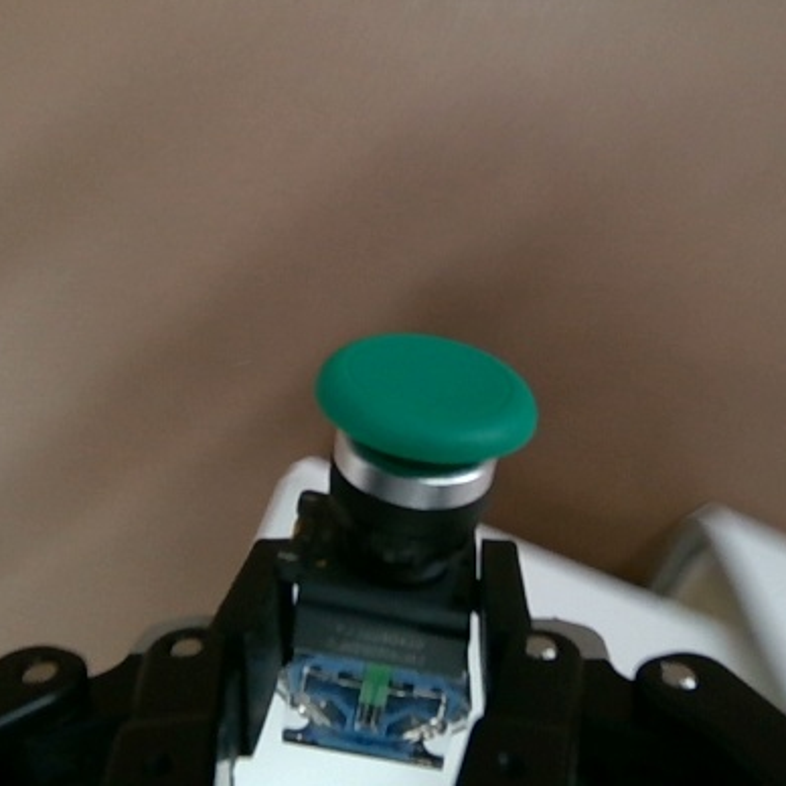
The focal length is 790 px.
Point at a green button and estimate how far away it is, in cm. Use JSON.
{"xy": [428, 400], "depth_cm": 13.3}
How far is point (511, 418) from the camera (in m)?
0.132
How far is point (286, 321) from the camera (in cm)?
35.6
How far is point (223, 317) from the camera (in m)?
0.357
